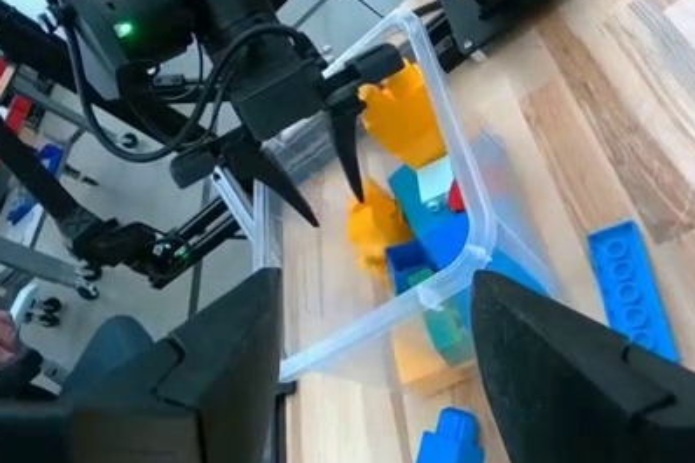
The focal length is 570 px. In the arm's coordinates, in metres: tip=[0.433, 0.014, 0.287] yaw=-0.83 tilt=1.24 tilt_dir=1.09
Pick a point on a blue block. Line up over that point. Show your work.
Blue block: pixel (617, 252)
Going straight down, the gripper lands: below the picture
Offset right in the picture: about -0.020 m
Offset up in the picture: about 0.166 m
Picture right, in the arm's axes = (cos(yaw), sin(yaw)) = (cos(-0.83), sin(-0.83)) = (0.675, -0.738)
Picture up, in the arm's axes = (-sin(yaw), cos(yaw)) = (0.738, 0.675)
Move = offset right * picture right + offset up * picture up = -0.020 * (0.675, -0.738) + 0.166 * (0.738, 0.675) = (0.109, 0.127) m
New position = tip + move = (0.433, 0.014) + (0.109, 0.127) = (0.542, 0.141) m
Length of the move = sqrt(0.109^2 + 0.127^2) = 0.167 m
Lined up to begin with (within 0.02 m)? 0.167 >= 0.02, so no
